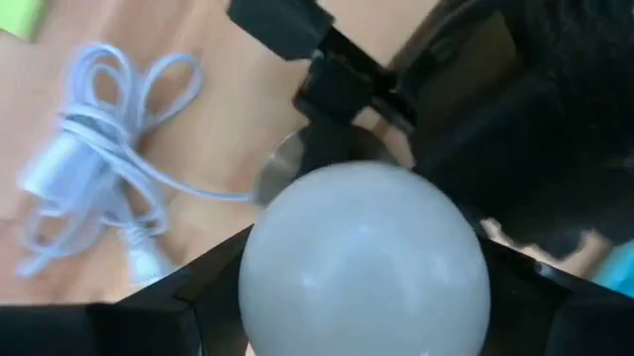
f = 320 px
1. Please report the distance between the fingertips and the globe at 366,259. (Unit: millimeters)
44
